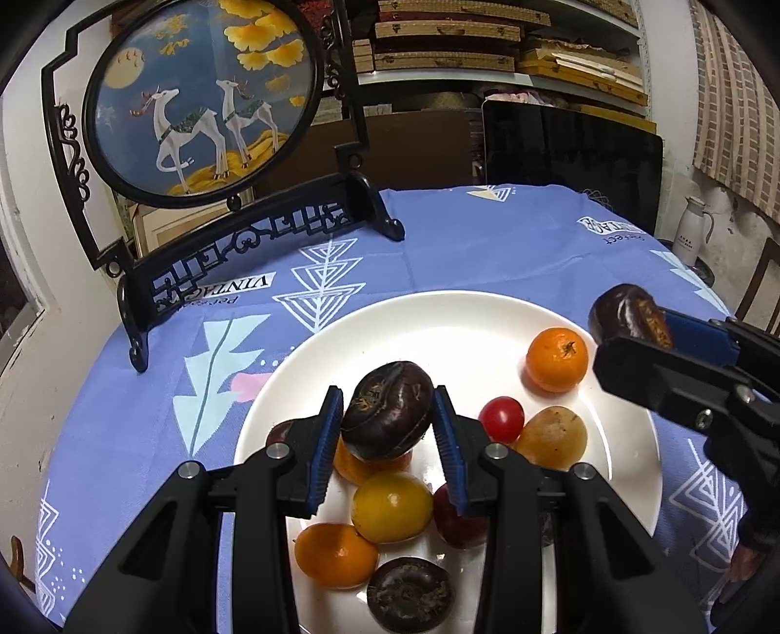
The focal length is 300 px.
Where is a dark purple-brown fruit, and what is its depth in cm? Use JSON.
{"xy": [385, 419], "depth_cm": 10.0}
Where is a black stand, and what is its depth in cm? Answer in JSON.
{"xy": [155, 285], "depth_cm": 29.8}
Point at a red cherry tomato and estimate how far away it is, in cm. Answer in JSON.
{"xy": [502, 417], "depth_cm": 15.3}
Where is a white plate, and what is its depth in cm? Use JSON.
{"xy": [469, 340], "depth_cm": 22.7}
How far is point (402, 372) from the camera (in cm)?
11.3
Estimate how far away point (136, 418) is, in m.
0.21
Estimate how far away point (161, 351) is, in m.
0.28
